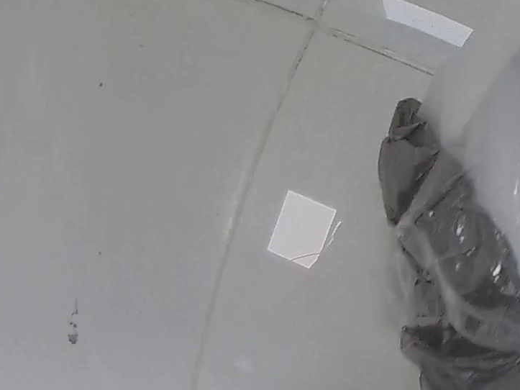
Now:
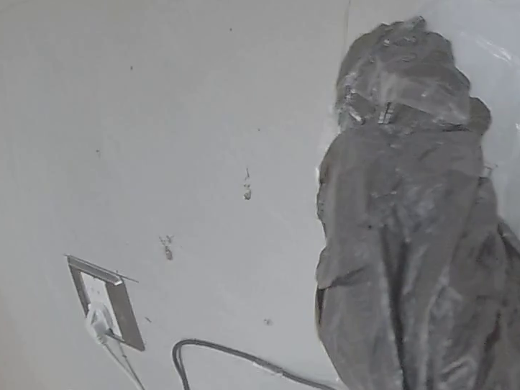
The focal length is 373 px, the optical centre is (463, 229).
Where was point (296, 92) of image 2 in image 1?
[163, 217]
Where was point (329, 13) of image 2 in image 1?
[244, 109]
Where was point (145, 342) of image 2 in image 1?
out of view
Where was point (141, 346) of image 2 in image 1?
out of view
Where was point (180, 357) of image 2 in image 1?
out of view
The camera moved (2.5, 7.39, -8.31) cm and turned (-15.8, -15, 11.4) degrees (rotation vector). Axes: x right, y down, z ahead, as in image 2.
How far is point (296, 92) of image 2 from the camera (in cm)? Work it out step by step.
Same point in image 1: (163, 217)
Lens distortion: too large to triangulate
Estimated depth ≈ 24.4 cm
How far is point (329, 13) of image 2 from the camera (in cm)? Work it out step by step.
Same point in image 1: (244, 109)
Lens distortion: too large to triangulate
Estimated depth ≈ 22.1 cm
